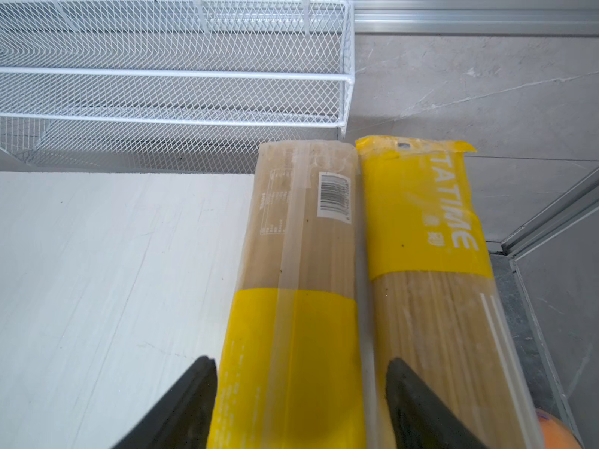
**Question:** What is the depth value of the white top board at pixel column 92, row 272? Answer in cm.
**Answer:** 19.0 cm

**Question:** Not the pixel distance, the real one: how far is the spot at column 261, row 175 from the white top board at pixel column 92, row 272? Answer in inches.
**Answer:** 5.7 in

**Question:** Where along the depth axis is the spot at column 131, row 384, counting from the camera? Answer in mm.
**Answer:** 152 mm

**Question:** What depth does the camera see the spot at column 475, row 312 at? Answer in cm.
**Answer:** 12.7 cm

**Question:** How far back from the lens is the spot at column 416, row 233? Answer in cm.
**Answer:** 15.7 cm

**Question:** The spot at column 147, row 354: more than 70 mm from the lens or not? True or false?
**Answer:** true

